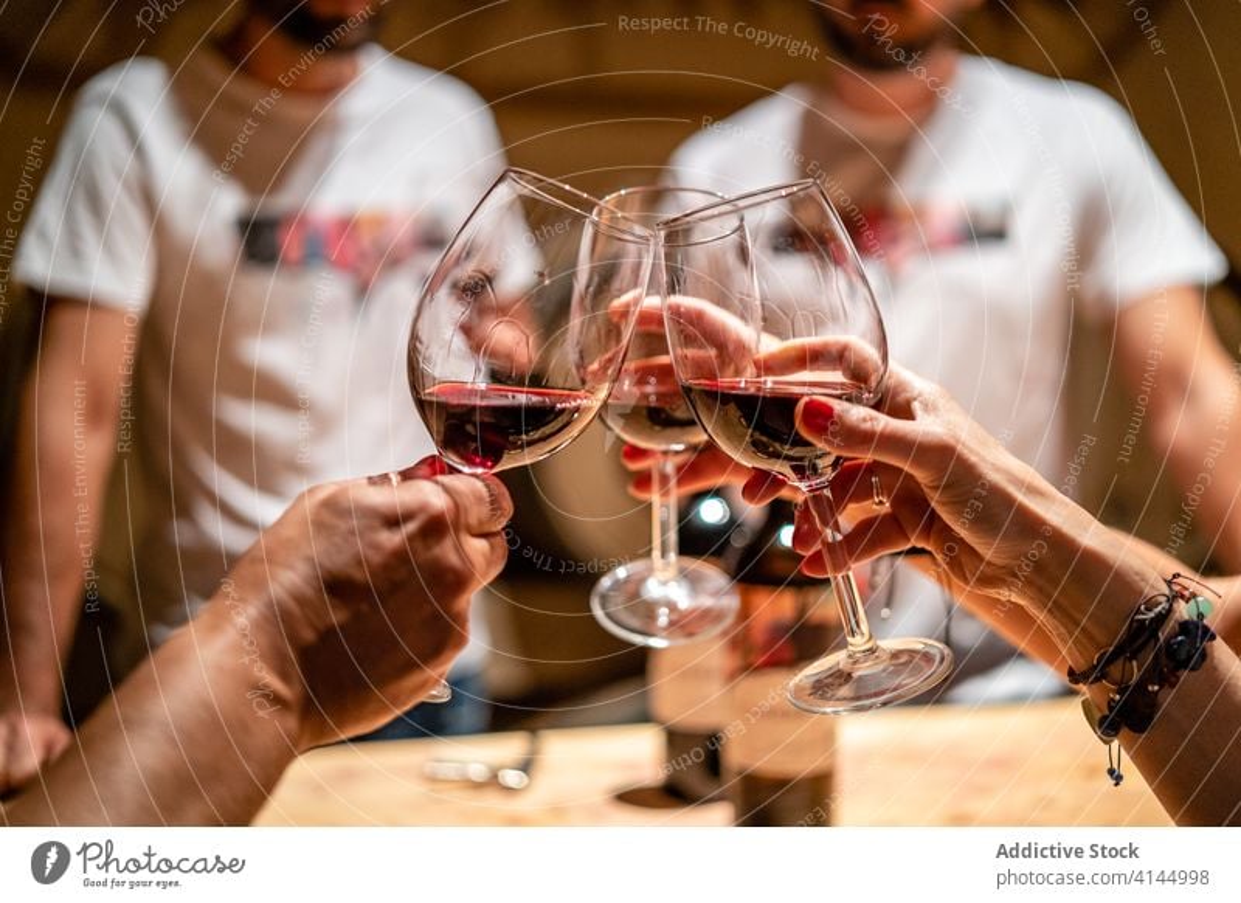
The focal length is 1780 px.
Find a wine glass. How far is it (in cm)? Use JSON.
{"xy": [774, 357], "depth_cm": 65.2}
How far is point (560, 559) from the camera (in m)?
0.920
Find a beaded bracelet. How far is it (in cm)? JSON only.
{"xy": [1147, 663], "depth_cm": 75.6}
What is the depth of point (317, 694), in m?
0.800
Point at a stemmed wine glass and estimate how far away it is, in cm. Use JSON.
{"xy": [525, 323], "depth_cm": 67.4}
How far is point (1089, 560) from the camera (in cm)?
74.7
